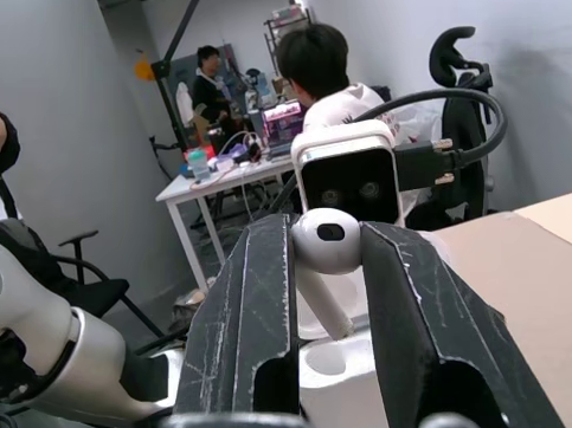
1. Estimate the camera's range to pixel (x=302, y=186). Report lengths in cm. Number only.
20.1
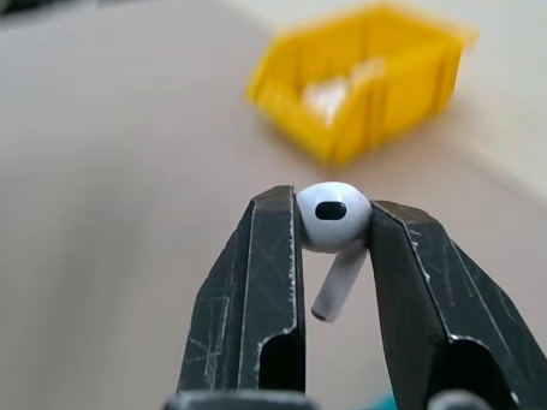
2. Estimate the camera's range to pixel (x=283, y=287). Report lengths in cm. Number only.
6.4
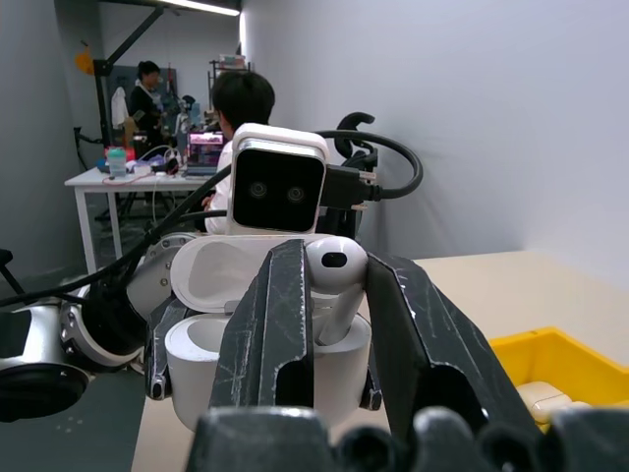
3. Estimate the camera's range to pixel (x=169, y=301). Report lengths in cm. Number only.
16.4
